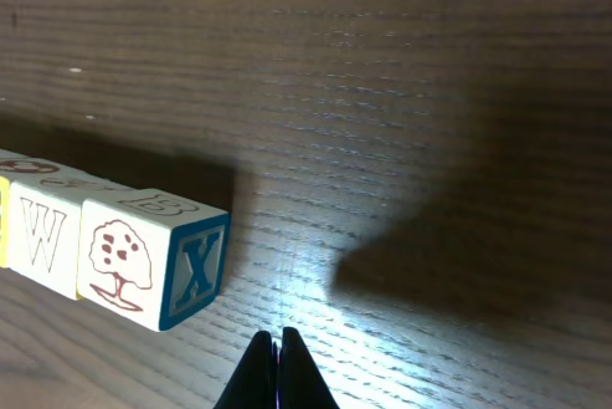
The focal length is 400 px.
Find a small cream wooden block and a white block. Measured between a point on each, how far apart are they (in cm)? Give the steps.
Small cream wooden block: pixel (47, 197), depth ≈ 11.5 cm
White block: pixel (153, 234), depth ≈ 10.1 cm
Gap in the image plane ≈ 3.6 cm
Depth gap = 11.5 - 10.1 = 1.4 cm
Straight-line distance = sqrt(gap in the image plane^2 + depth gap^2) = sqrt(3.6^2 + 1.4^2) = 3.9 cm
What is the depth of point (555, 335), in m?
0.092
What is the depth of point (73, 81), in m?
0.144
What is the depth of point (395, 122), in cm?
10.1
